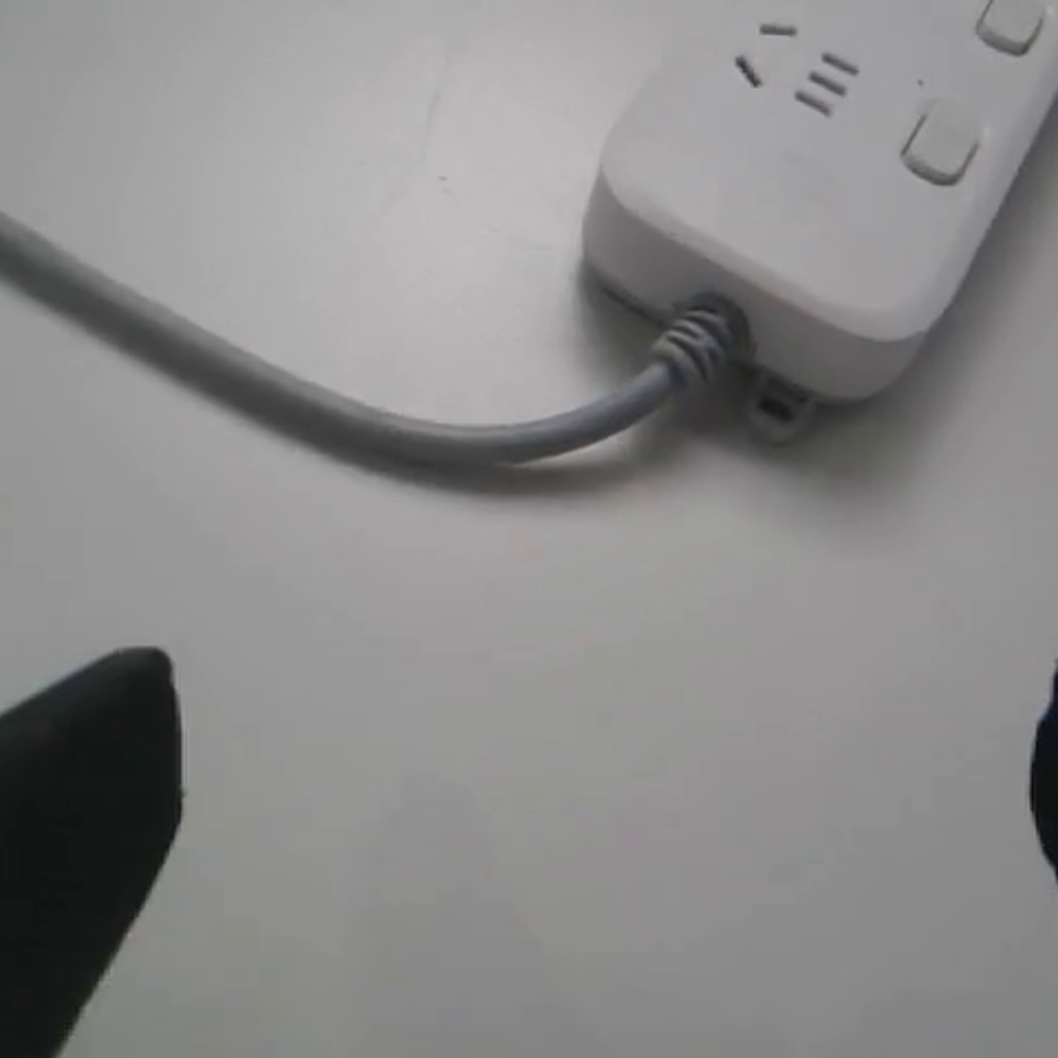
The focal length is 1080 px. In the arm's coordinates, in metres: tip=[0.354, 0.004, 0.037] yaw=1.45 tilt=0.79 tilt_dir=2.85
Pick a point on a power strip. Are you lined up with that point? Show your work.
Power strip: pixel (816, 164)
Going straight down, the gripper lands at: (555, 829)
Error right in the image ≈ 0.041 m
Error up in the image ≈ 0.112 m
Image right, in the arm's axes = (cos(yaw), sin(yaw)) = (cos(1.45), sin(1.45)) = (0.121, 0.993)
Image up, in the arm's axes = (-sin(yaw), cos(yaw)) = (-0.993, 0.121)
Move = error right × image right + error up × image up = 0.041 × (0.121, 0.993) + 0.112 × (-0.993, 0.121) = (-0.106, 0.054) m
New position = tip + move = (0.354, 0.004) + (-0.106, 0.054) = (0.248, 0.058) m
Distance to move = √((-0.106)² + 0.054²) = 0.119 m
Lined up (within 0.02 m)? 0.119 ≥ 0.02, so no
